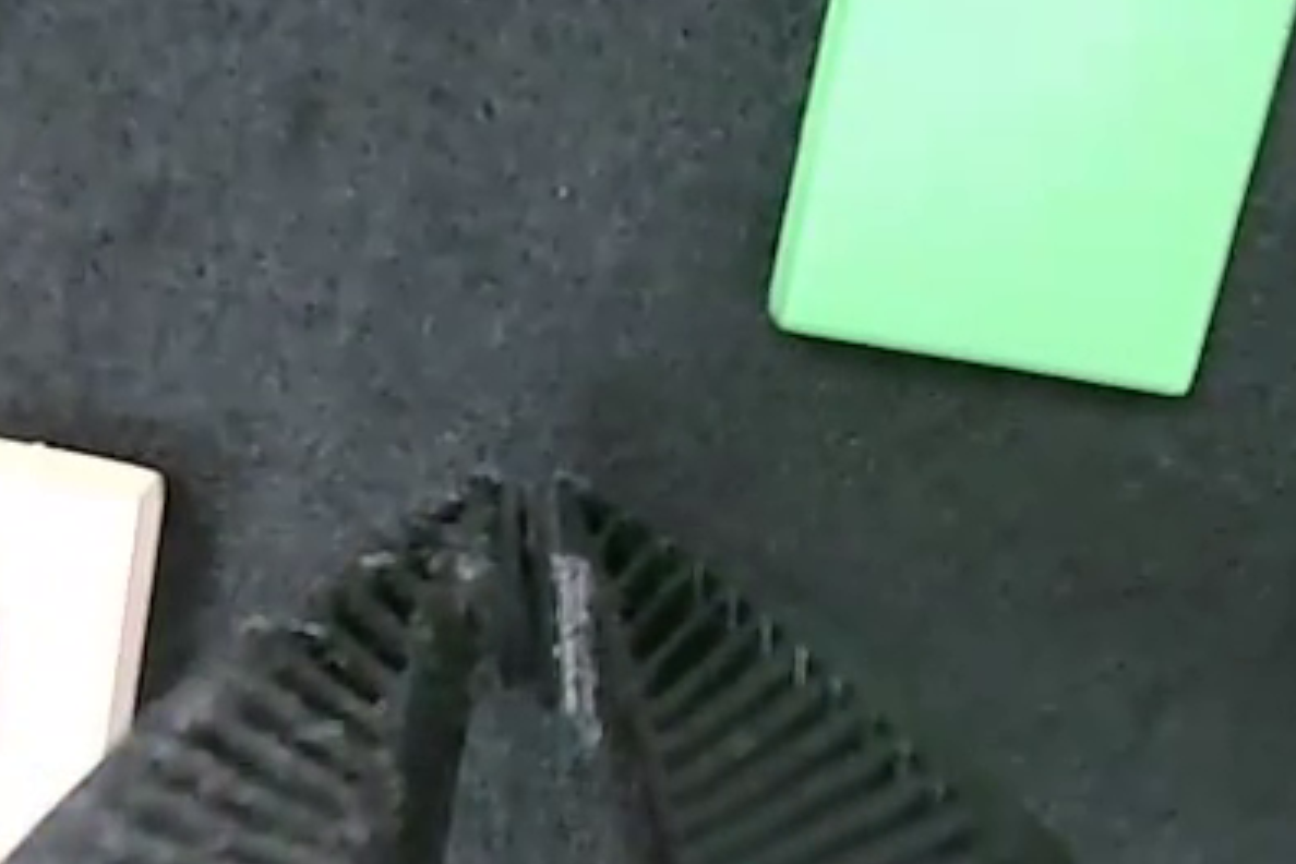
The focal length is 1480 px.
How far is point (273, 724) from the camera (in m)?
0.098
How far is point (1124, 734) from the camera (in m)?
0.142
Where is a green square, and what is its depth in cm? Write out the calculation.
Position in the image: (1042, 145)
Opposite edges: (807, 103), (1244, 189)
Size in pixels = √((1244 − 807)² + (189 − 103)²) = 445 px
True size ≈ 3.6 cm
Depth = focal length × true size ÷ size in pixels = 1480 × 3.6 ÷ 445 = 12.0 cm
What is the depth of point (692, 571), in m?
0.114
